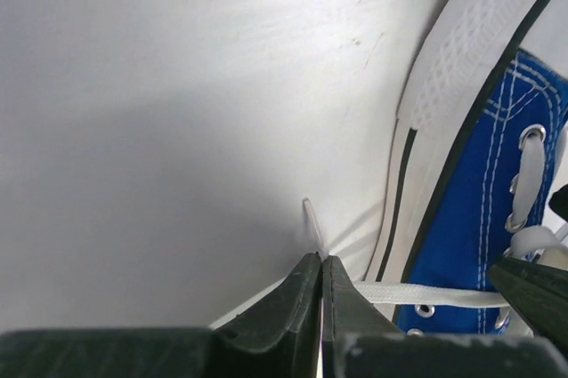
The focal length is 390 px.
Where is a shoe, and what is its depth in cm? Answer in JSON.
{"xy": [493, 92], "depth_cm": 12.3}
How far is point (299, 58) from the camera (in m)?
0.102
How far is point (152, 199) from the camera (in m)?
0.094
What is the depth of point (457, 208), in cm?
14.3
